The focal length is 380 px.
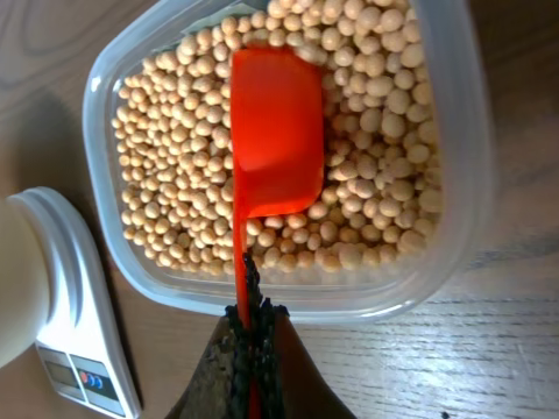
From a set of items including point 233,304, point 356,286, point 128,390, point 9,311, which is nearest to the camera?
point 356,286

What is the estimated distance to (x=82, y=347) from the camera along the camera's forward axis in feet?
1.066

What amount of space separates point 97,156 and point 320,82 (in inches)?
4.39

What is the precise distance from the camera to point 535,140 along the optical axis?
0.143m

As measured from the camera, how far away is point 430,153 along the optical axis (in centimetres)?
11.4

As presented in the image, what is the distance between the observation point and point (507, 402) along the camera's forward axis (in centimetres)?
16.4

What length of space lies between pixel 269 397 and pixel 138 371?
30.7 cm

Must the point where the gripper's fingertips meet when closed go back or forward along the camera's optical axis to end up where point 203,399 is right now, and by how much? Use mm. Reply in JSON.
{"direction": "back", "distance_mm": 33}

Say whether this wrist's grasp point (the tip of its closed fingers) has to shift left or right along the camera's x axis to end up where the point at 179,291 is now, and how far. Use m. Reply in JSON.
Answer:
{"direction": "left", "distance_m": 0.034}

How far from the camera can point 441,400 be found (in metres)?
0.179

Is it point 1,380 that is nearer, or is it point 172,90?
point 172,90

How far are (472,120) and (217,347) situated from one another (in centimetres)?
7.8

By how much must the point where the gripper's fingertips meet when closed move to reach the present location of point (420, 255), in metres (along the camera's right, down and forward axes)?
(0.049, -0.021, 0.016)

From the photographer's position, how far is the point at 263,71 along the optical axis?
0.406 feet

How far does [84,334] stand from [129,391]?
6.3 centimetres

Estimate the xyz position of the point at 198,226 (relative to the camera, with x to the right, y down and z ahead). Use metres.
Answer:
(-0.036, 0.007, 0.164)

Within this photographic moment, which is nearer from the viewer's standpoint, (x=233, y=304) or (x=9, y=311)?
(x=233, y=304)

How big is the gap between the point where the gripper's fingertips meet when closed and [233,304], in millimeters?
51

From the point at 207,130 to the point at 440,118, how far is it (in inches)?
3.64

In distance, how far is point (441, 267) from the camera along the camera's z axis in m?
0.102

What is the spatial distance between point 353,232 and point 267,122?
0.157 ft

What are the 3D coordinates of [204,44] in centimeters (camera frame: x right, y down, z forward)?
(-2.9, -6.3, 14.1)

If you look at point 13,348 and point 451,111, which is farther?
point 13,348

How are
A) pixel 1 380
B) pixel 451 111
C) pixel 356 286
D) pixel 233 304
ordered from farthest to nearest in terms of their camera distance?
1. pixel 1 380
2. pixel 233 304
3. pixel 356 286
4. pixel 451 111

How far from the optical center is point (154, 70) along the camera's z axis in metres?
0.157

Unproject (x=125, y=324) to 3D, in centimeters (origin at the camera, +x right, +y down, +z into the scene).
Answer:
(-13.5, 10.0, 31.7)

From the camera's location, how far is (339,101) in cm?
12.9
